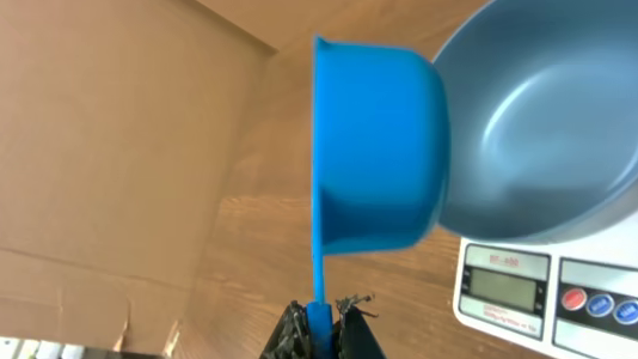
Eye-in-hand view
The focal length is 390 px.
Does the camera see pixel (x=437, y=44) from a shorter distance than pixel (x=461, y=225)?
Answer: Nope
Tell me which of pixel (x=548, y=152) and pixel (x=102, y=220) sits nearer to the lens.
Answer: Pixel (x=548, y=152)
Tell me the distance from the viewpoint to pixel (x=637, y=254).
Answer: 208 millimeters
